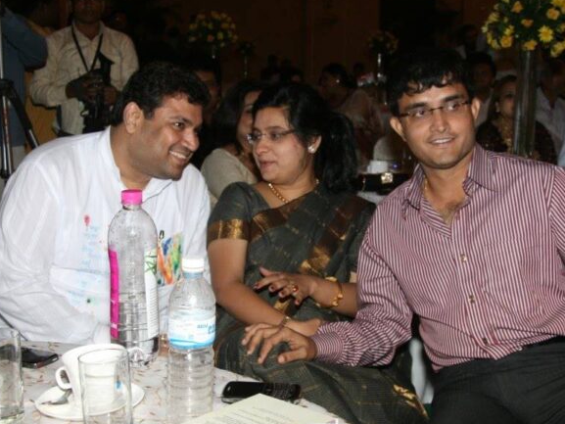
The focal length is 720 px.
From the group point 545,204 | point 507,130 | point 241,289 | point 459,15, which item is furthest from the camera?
point 459,15

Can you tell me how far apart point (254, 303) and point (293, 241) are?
0.83 ft

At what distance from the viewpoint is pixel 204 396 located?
1.29 m

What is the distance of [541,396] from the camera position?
1729 millimetres

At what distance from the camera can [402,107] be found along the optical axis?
200 centimetres

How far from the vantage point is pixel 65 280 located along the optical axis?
2.02 m

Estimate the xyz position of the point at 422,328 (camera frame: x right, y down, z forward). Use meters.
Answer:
(0.39, 0.33, 2.02)

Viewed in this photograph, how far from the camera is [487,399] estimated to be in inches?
68.0

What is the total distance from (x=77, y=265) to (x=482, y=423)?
1.15m

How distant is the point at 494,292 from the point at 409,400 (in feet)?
1.21

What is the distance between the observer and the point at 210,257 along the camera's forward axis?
2.36m

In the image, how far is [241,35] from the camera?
12239mm

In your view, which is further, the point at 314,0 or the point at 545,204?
the point at 314,0

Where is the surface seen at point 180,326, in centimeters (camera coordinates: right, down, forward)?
(-19, 21, 134)

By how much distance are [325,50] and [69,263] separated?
10544 mm

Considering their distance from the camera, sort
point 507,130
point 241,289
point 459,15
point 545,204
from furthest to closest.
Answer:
point 459,15 → point 507,130 → point 241,289 → point 545,204

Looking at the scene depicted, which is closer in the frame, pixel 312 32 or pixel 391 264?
pixel 391 264

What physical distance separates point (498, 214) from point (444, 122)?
0.29 metres

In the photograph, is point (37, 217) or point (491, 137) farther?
point (491, 137)

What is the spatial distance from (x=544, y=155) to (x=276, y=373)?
2.85 m

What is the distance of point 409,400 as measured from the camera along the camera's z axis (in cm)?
191

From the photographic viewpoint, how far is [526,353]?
1.80m

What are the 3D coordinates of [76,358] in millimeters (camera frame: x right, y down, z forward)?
(-343, 245, 1213)
